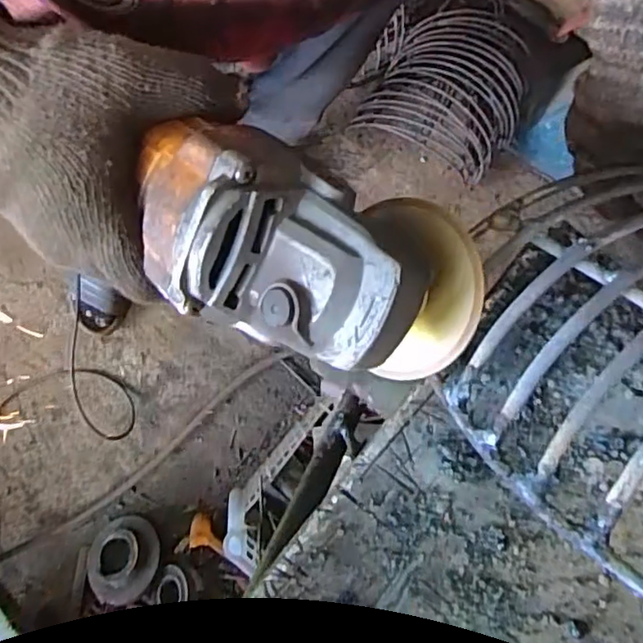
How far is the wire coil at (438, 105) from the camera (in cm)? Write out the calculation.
Edge pixels: (494, 6), (424, 151)
True size: about 29.6 cm
Size in the image = sqrt((494 - 424)^2 + (151 - 6)^2) = 161 px
Focal length: about 610 px
Distance from the camera = focal length * true size / size in the image = 610 * 29.6 / 161 = 112.1 cm
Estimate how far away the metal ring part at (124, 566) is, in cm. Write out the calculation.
Edge pixels: (124, 515), (123, 606)
True size: about 15.7 cm
Size in the image = sqrt((124 - 123)^2 + (606 - 515)^2) = 91 px
Distance from the camera = focal length * true size / size in the image = 610 * 15.7 / 91 = 105.2 cm
